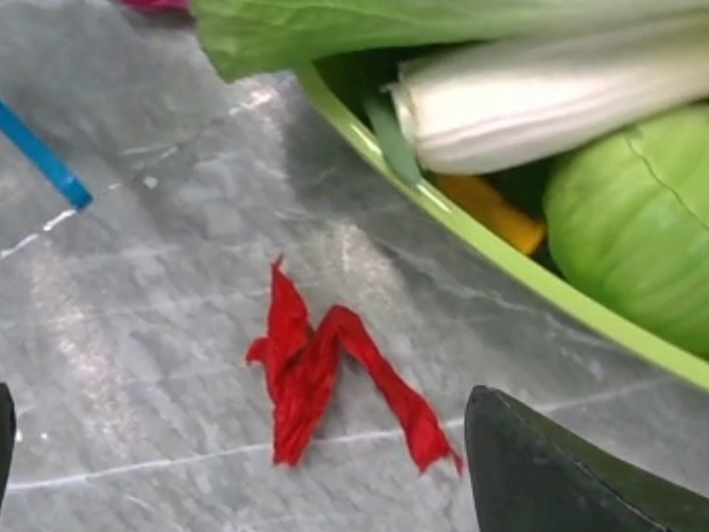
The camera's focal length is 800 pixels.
(1) whats closer to the camera the spot at (463,188) or the spot at (591,213)
Solution: The spot at (591,213).
(2) Please compare the spot at (638,388) and the spot at (577,508) and say which is nearer to the camera.
Solution: The spot at (577,508).
(3) how far away is the spot at (648,412) from the camera in this shot
A rough figure will do. Spell it out.
Solution: Thirty-seven centimetres.
(4) At what distance from the camera does the spot at (326,406) appear? A rough figure will do. Spell it out.
Solution: Thirty-seven centimetres.
(5) Along the viewing direction, how far away is the spot at (135,433)? A rough figure will do. Spell it out.
Solution: Thirty-seven centimetres.
